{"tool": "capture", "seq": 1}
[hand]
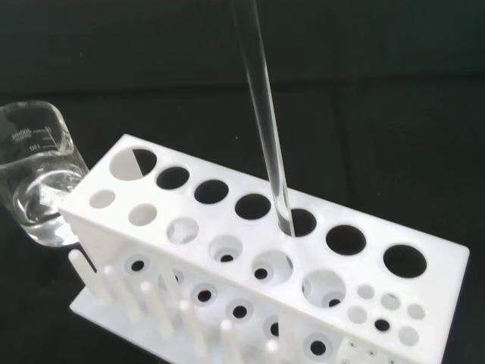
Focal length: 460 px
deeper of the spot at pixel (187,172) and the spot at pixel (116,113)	the spot at pixel (116,113)
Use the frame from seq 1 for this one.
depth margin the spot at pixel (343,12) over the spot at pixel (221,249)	11.7 inches
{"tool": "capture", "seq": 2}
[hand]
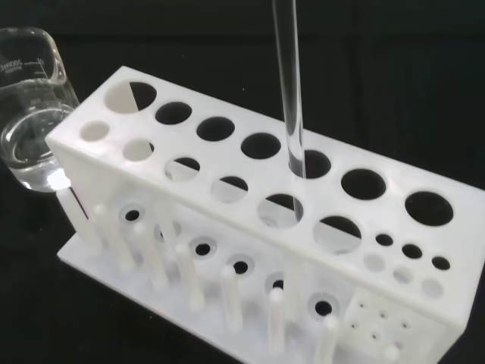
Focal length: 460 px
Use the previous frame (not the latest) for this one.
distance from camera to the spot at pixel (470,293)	12.6 inches
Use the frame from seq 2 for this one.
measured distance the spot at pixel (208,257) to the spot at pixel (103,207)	3.2 inches
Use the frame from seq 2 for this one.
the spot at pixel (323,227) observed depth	12.3 inches
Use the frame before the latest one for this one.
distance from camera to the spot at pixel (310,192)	15.2 inches
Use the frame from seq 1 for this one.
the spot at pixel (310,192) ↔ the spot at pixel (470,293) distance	5.4 inches
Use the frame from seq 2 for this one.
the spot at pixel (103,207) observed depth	9.8 inches
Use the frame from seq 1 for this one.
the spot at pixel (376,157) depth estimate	16.0 inches
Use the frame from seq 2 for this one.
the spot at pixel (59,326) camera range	11.1 inches
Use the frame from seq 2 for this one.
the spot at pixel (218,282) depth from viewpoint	11.3 inches
